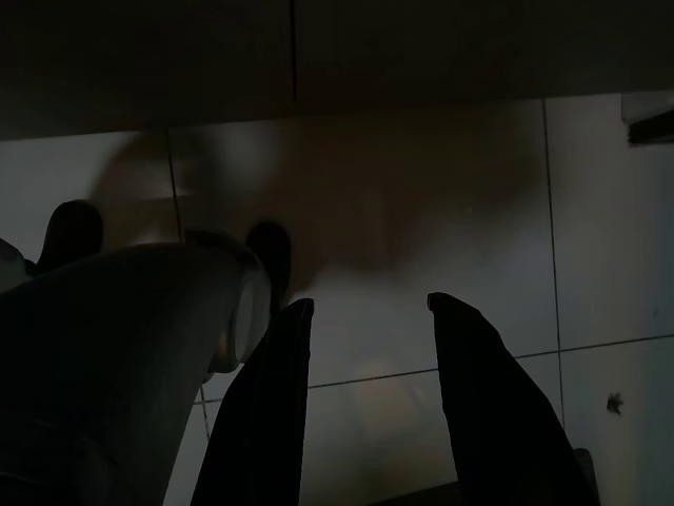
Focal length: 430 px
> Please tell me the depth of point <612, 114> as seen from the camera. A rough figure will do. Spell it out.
sixty-three centimetres
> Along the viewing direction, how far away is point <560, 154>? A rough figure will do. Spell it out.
sixty-two centimetres
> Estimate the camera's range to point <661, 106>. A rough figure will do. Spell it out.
fifty-eight centimetres
